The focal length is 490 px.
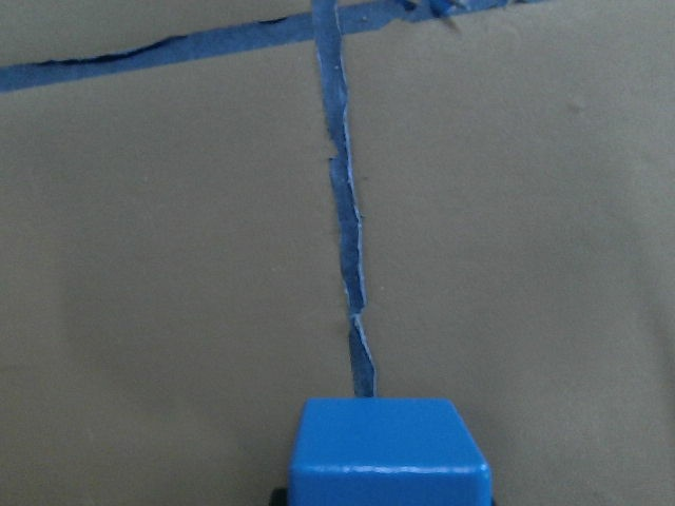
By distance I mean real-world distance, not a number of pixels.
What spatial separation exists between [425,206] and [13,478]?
0.198 metres

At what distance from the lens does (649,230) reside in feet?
0.535

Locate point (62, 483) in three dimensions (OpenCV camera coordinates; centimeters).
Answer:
(-11.1, 9.3, 19.5)

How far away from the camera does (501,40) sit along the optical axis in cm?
16.7

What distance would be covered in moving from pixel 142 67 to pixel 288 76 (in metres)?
0.056

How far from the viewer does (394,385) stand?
0.176m

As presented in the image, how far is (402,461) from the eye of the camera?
0.118 m

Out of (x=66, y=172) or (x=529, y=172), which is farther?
(x=66, y=172)

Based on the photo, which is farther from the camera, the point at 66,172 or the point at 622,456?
the point at 66,172

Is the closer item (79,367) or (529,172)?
(529,172)

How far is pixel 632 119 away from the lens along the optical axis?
0.162 metres

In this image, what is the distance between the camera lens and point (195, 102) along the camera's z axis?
182 mm

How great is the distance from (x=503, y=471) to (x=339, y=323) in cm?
7.8

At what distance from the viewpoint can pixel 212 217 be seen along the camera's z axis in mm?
182

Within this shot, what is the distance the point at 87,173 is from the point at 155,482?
123 mm

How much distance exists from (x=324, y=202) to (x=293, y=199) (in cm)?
1.1

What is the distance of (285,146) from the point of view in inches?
7.00

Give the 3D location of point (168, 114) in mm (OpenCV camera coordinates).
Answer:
(-64, -52, 183)

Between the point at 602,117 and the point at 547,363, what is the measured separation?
8.5 centimetres

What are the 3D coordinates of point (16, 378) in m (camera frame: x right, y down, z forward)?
(-0.130, 0.051, 0.196)

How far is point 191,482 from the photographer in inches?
7.38
